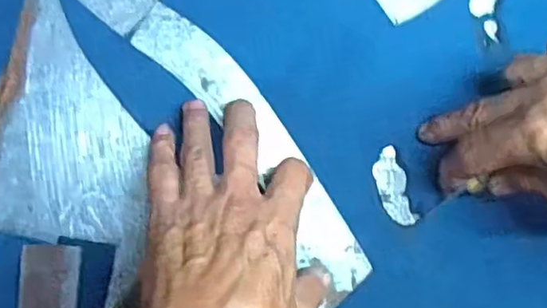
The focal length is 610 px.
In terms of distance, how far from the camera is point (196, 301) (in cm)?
27.3

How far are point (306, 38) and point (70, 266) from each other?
0.20 m

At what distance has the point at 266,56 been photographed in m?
0.38

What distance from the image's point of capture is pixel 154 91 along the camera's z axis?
377mm

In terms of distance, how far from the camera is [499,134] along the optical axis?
0.30 metres

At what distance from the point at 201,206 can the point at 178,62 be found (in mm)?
108

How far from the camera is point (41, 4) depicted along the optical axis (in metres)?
0.37

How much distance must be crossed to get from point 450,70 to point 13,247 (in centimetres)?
28.9

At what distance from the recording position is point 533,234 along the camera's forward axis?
1.247 feet

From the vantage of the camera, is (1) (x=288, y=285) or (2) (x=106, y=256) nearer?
(1) (x=288, y=285)

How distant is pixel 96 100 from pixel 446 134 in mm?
213

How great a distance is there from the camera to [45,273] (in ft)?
1.20

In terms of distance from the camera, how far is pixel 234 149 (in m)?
0.33

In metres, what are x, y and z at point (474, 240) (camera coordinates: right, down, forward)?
(0.126, 0.055, 0.385)

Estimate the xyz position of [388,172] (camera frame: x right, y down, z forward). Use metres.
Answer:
(0.073, 0.012, 0.386)

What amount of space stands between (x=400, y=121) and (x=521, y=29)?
0.10m

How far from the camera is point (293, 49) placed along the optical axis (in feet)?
1.26

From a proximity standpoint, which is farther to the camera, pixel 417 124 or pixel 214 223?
pixel 417 124

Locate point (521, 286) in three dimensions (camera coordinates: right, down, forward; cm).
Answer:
(15.6, 8.4, 38.5)

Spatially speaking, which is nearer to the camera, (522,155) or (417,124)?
(522,155)

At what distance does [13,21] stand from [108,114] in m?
0.08
